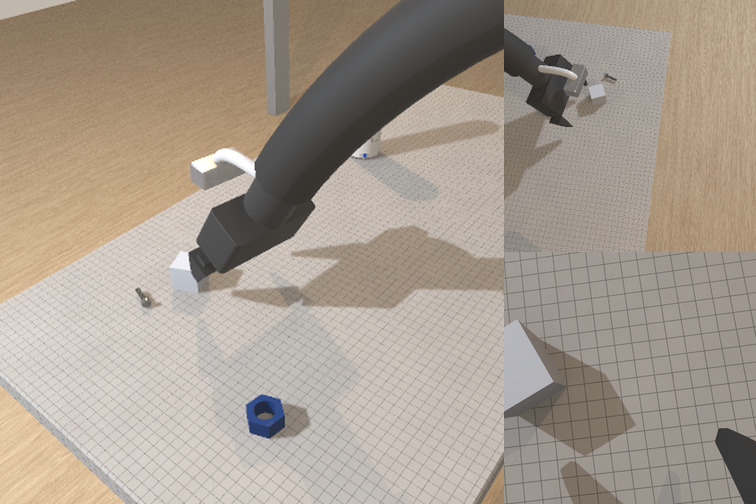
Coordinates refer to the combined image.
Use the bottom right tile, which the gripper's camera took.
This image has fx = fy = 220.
Input: Determine whether the block is positioned to the right of the gripper in the frame. Write 1 for yes and 0 for no.
Output: 0
Input: gripper cam: up or down to line up with the block?
Output: up
